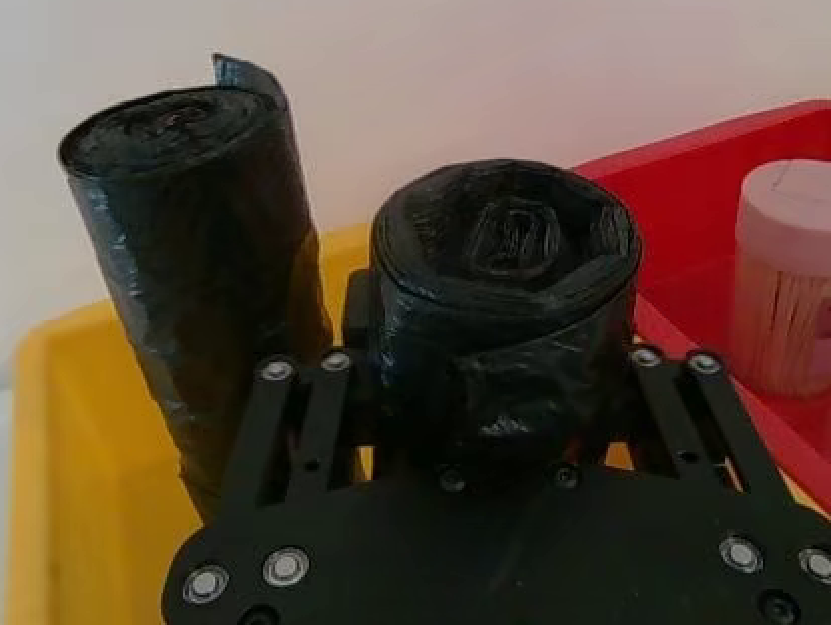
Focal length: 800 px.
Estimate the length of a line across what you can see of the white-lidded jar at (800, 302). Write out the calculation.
Actual span ≈ 9.0 cm
Endpoints: (788, 395), (819, 162)
Apparent span = √((819 − 788)² + (395 − 162)²) = 235 px
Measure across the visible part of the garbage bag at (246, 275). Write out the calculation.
Actual span ≈ 4.6 cm
Endpoints: (122, 321), (318, 249)
Apparent span = √((318 − 122)² + (321 − 249)²) = 209 px
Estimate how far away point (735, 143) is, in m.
0.358
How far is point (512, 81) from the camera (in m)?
0.382
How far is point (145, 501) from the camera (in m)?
0.288
